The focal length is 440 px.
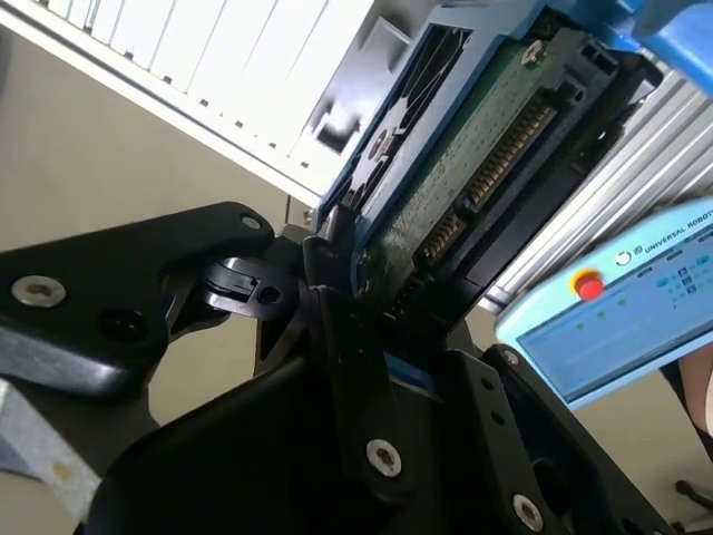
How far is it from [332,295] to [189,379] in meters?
1.849

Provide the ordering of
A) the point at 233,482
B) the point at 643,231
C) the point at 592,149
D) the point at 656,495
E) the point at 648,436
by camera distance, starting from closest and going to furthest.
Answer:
the point at 233,482
the point at 592,149
the point at 643,231
the point at 648,436
the point at 656,495

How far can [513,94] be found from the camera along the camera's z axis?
97mm

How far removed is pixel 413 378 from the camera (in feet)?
0.346

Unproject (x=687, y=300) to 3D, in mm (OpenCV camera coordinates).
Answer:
(409, 43, 536)

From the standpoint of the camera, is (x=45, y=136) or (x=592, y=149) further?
(x=45, y=136)

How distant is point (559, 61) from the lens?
3.46 inches

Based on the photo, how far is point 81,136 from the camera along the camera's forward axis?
1.294 m

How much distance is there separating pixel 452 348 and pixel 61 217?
166.8cm

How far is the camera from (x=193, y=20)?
1.377ft

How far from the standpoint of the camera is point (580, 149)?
9.0 centimetres

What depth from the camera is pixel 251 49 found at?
0.432 meters

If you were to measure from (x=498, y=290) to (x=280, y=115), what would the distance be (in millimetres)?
341

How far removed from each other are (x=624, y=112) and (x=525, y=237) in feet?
0.103

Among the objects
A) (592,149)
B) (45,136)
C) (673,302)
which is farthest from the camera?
(45,136)

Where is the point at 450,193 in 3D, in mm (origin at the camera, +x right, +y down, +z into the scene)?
(23, -17, 104)

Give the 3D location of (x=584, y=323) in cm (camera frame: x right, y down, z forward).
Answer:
(28.9, 7.4, 55.2)

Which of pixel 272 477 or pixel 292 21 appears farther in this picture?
pixel 292 21

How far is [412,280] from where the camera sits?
0.107 m

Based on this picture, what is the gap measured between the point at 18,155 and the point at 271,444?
5.440 ft

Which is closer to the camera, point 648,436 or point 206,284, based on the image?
point 206,284

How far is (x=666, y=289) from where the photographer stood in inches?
20.75

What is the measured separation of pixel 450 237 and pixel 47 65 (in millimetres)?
1487
